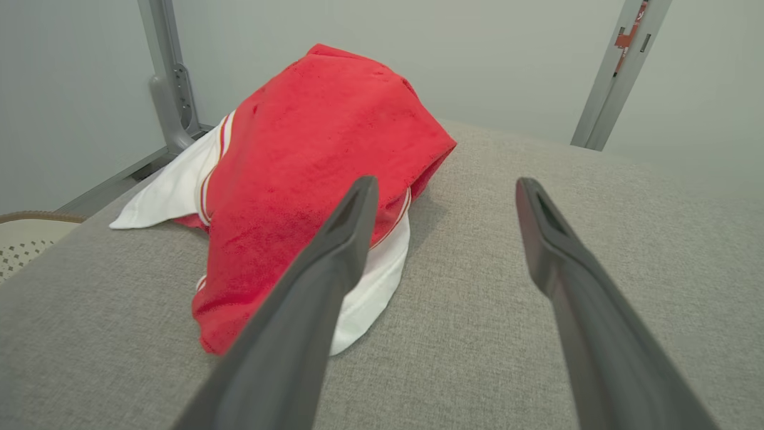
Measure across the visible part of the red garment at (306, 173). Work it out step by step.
Actual size ≈ 16.2 cm
Edge pixels: (208, 252), (413, 90)
Size in the image = sqrt((413 - 208)^2 + (252 - 90)^2) = 261 px
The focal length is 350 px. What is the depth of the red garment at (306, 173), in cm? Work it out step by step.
Distance from the camera = focal length * actual size / size in the image = 350 * 16.2 / 261 = 21.7 cm
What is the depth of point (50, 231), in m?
0.498
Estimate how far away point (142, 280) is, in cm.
21.3
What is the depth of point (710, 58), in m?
0.640
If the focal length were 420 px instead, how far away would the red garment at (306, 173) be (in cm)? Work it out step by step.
Distance from the camera = focal length * actual size / size in the image = 420 * 16.2 / 261 = 26.1 cm
